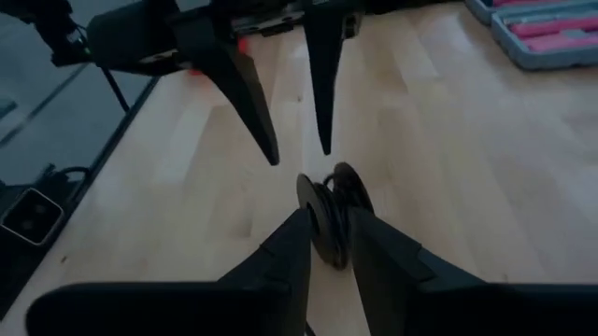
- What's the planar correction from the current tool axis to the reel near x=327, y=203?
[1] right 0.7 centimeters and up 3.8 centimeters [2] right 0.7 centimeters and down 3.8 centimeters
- [2]
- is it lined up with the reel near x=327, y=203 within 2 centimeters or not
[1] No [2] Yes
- [1]
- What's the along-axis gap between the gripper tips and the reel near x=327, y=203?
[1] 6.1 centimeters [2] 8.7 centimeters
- [2]
